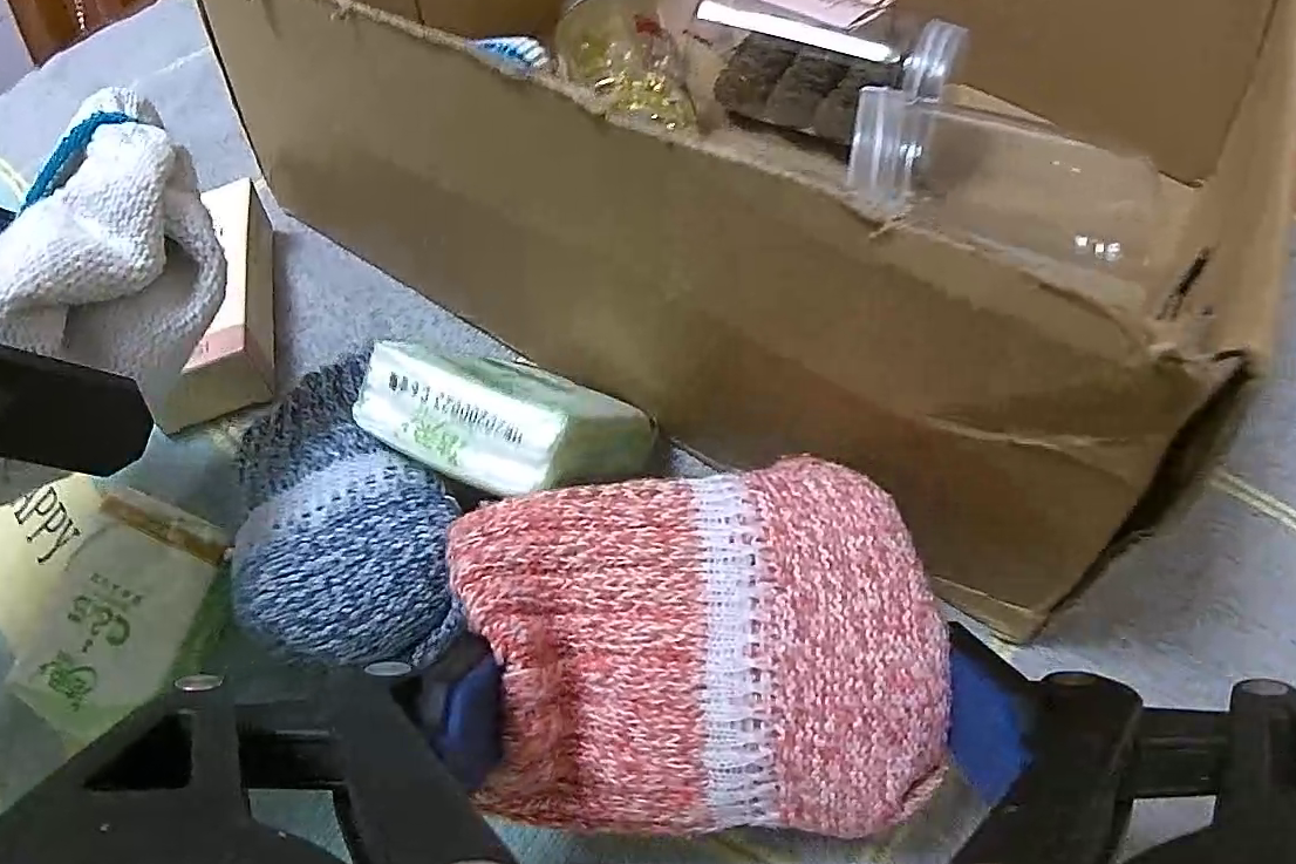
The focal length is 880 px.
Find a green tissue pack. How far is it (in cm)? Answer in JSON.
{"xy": [493, 417], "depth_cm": 15.9}
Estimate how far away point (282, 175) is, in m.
0.252
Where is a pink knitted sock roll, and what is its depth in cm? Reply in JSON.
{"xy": [694, 624], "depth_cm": 12.0}
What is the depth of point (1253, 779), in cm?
6.3
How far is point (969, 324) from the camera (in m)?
0.127
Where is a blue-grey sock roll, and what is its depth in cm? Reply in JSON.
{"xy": [332, 564], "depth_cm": 15.6}
